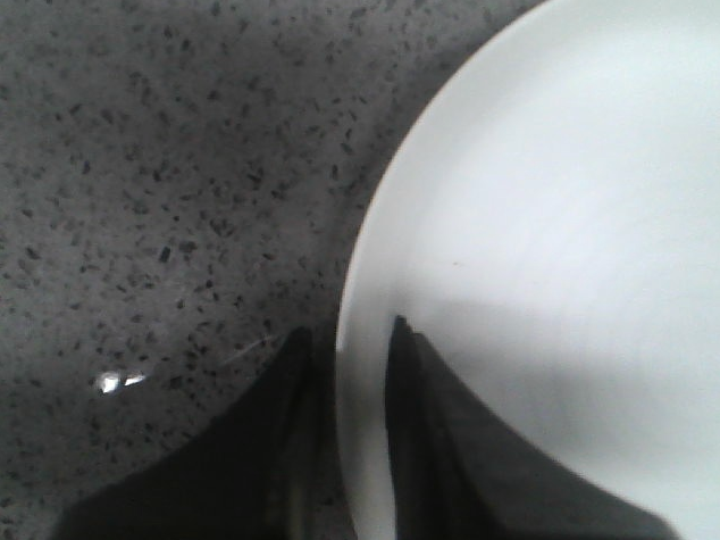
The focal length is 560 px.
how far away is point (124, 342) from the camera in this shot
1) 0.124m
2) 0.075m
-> 1
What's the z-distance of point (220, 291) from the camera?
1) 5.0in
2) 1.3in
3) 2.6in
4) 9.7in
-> 1
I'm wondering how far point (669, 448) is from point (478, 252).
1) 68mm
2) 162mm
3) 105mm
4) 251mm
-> 1
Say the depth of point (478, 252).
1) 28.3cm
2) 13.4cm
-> 2
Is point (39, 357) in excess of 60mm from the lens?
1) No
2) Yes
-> 2
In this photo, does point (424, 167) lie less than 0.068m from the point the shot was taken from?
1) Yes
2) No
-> 2
